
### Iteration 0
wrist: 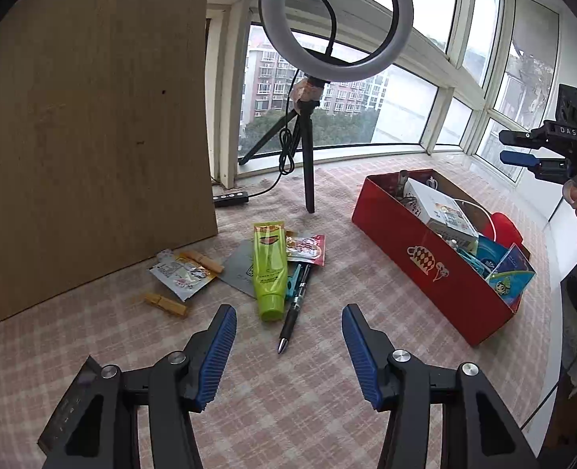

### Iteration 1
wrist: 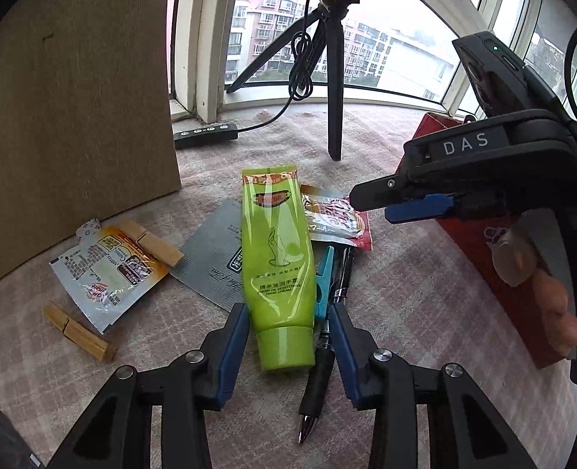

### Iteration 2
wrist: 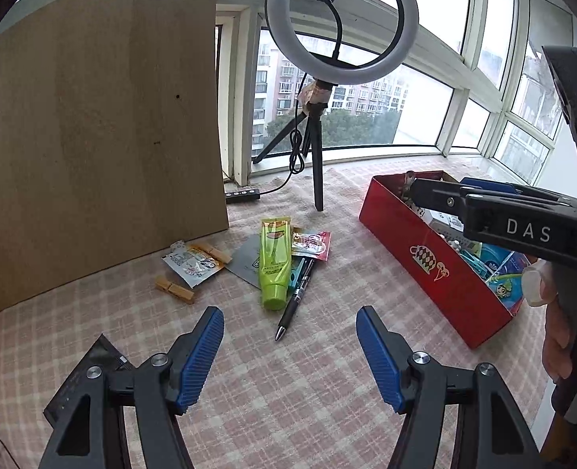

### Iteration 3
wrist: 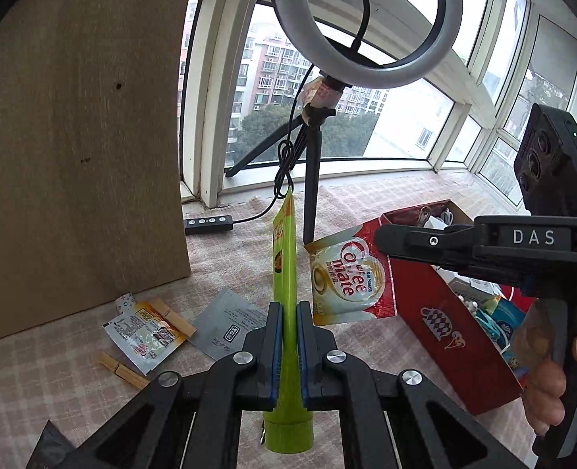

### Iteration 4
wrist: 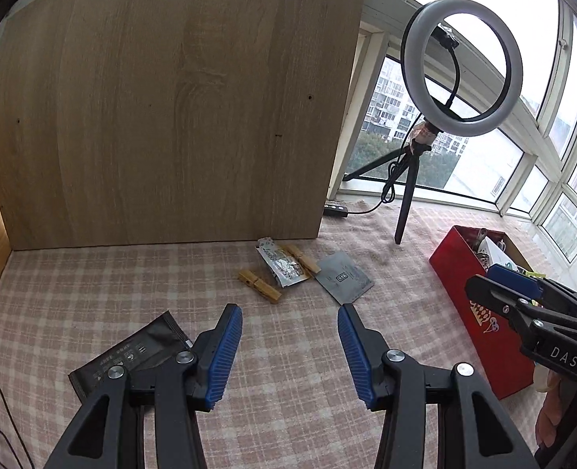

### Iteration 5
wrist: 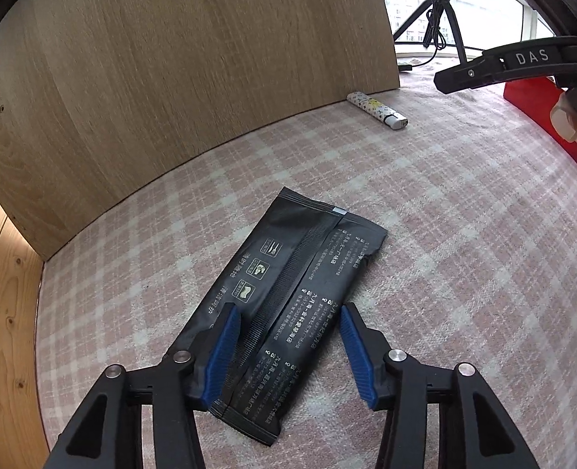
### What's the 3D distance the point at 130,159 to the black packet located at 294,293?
21.7cm

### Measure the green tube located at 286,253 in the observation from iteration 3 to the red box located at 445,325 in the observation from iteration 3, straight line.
22.0cm

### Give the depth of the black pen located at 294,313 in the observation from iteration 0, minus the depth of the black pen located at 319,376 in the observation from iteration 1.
14.8cm

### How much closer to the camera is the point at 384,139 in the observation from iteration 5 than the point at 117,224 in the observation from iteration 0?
4.3cm

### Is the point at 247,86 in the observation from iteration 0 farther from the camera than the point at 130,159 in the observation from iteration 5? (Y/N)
Y

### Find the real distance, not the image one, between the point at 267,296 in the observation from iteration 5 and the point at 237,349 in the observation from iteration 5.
3.2cm

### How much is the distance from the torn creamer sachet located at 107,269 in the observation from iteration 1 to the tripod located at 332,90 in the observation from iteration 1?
25.1cm

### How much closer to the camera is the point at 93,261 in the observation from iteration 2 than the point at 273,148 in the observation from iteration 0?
25.6cm

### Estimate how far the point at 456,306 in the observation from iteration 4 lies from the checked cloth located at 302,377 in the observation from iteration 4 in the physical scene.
29.1cm

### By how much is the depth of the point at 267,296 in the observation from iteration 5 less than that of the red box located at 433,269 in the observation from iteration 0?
16.4cm

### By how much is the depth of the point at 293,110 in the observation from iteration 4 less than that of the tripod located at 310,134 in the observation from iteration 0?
10.5cm

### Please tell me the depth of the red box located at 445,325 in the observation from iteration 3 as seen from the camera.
22.4cm

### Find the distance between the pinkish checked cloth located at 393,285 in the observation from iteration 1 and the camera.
16.4cm

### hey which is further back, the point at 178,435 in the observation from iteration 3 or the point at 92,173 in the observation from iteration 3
the point at 92,173 in the observation from iteration 3

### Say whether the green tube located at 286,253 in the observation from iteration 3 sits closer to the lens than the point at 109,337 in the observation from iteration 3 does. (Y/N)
Y

